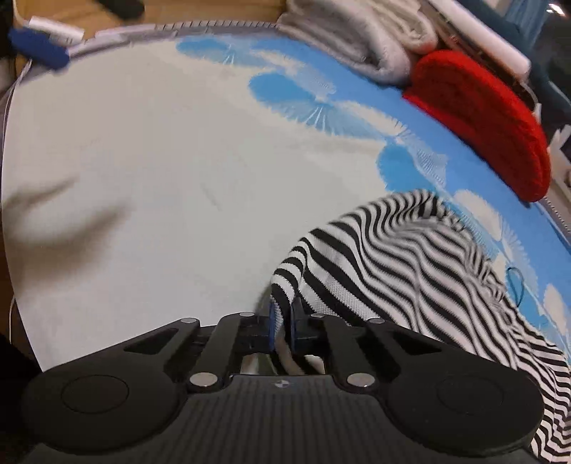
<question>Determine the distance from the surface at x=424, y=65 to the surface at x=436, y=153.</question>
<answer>347 millimeters.</answer>
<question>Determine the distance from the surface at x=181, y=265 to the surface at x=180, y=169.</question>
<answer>112 millimeters.</answer>
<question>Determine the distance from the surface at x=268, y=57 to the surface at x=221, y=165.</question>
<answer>477 millimeters.</answer>
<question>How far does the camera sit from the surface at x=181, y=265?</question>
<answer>192 millimeters.</answer>
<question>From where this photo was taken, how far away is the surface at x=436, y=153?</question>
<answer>489 millimeters.</answer>
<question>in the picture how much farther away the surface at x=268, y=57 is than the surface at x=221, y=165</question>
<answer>285 millimeters.</answer>
